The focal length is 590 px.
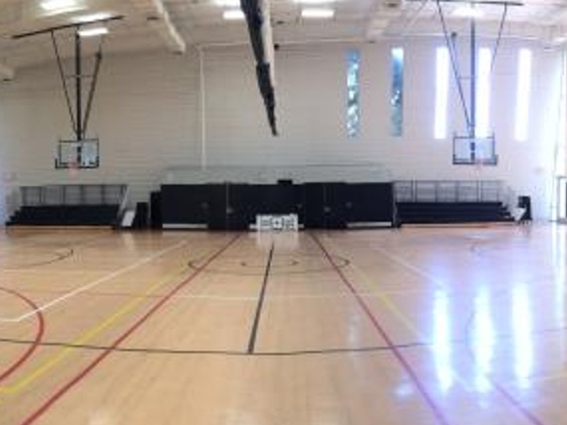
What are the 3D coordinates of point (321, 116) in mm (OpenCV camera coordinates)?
(1796, -4486, 27910)

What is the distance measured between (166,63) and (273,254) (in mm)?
16169

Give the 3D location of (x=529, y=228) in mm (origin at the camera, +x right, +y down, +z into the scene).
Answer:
(10536, 693, 25063)

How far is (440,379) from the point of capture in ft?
15.5

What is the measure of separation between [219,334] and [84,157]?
22245 millimetres

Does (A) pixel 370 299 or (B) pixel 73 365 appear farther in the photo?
(A) pixel 370 299

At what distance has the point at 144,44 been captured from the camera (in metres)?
27.4

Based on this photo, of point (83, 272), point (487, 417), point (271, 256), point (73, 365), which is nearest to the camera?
point (487, 417)

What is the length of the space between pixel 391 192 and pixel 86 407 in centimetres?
2377

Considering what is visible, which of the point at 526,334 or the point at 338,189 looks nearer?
the point at 526,334

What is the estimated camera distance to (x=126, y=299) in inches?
344

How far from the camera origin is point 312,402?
168 inches

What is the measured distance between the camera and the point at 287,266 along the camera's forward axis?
12.9 meters

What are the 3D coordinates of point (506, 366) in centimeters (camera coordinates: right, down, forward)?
(196, 136, 507)

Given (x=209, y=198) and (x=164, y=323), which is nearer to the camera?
(x=164, y=323)

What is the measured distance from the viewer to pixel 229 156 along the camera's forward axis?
28.1m

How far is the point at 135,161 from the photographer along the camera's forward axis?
28.7 metres

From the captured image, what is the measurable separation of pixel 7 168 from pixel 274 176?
542 inches

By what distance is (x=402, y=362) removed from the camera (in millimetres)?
5251

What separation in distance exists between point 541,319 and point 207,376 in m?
4.29

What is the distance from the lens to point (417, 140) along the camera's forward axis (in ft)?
90.7

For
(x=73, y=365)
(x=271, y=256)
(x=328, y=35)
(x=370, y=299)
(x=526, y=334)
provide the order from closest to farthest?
(x=73, y=365) < (x=526, y=334) < (x=370, y=299) < (x=271, y=256) < (x=328, y=35)

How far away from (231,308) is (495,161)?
2008 cm
